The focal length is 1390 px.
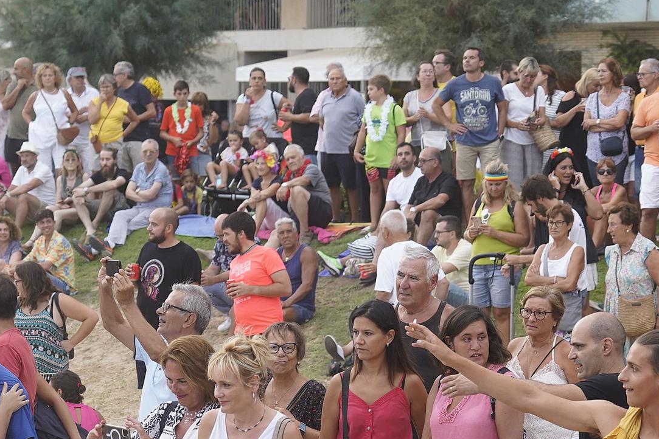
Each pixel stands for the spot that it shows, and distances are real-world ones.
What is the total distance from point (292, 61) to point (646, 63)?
17025 millimetres

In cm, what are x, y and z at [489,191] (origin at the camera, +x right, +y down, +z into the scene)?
(147, -26, 1279)

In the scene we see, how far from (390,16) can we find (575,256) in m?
14.7

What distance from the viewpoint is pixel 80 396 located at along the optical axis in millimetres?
10205

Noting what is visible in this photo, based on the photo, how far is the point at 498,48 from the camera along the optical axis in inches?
943

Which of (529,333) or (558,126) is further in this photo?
(558,126)

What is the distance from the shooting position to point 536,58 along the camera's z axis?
2467 centimetres

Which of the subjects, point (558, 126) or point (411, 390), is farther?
point (558, 126)

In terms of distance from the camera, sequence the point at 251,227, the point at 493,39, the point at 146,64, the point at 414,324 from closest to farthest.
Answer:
the point at 414,324, the point at 251,227, the point at 493,39, the point at 146,64

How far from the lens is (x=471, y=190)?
15822 mm

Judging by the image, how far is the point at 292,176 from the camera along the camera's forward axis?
55.5 ft

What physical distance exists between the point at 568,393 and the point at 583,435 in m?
0.31

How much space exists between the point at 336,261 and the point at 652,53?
1424 centimetres

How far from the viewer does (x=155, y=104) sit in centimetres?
2016

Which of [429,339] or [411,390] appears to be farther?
[411,390]

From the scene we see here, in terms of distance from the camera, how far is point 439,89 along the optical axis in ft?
54.9

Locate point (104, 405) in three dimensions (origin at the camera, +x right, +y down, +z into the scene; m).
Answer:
(-2.53, 2.10, 15.89)

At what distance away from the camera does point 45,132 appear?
1993 centimetres

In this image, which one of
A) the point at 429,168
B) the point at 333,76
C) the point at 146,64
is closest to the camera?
the point at 429,168

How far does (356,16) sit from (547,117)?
14.7 meters

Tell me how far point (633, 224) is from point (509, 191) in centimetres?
194

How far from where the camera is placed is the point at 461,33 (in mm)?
24107

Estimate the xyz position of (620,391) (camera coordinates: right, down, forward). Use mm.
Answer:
(1284, 759, 6088)
